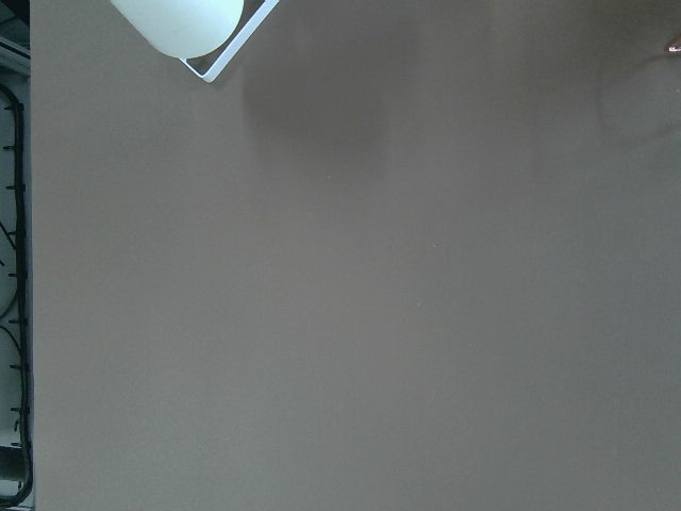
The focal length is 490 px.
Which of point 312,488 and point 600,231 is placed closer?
point 600,231

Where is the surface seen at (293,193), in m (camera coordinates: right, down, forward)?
(-0.039, -0.053, 0.402)

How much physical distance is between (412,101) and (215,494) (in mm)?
361

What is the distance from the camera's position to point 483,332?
38.3cm

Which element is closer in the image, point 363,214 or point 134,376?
point 363,214

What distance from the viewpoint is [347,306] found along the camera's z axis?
0.40 meters

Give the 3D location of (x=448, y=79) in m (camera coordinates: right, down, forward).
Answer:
(0.083, -0.138, 0.381)

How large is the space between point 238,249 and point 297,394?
129 millimetres

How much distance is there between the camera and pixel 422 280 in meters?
0.39

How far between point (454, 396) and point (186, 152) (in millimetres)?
294

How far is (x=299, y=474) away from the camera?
1.335 ft

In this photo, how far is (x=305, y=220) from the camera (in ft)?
1.32

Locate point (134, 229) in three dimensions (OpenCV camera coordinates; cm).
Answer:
(-17.6, -2.5, 42.2)

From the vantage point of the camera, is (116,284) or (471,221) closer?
(471,221)

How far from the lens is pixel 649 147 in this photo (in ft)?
1.19

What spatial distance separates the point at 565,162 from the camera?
0.37m

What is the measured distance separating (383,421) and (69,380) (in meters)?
0.28

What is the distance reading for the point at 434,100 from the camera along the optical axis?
383 millimetres

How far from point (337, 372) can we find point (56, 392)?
9.94 inches

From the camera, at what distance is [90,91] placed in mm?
423
